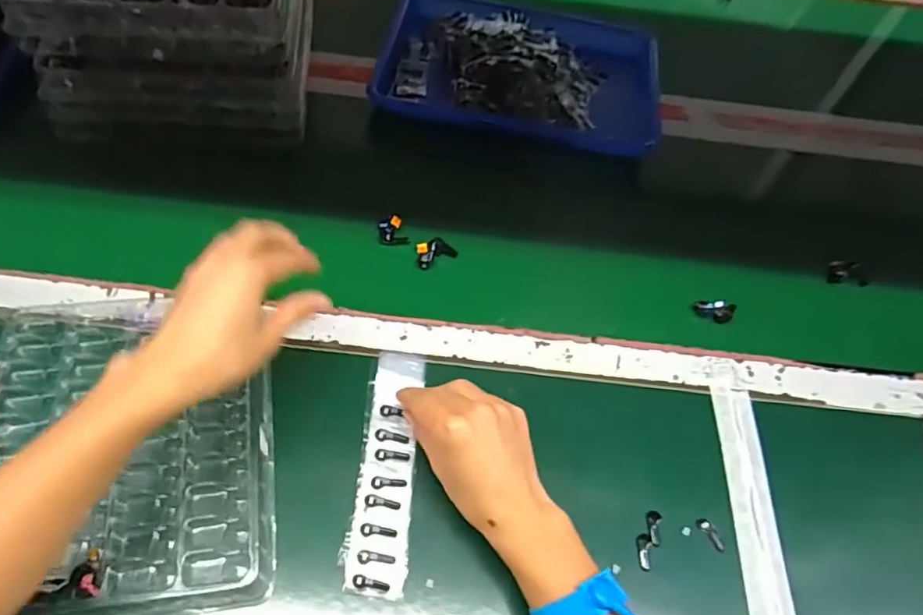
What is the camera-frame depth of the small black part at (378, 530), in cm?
44.3
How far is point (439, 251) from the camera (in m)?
0.58
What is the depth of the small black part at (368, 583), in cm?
42.3
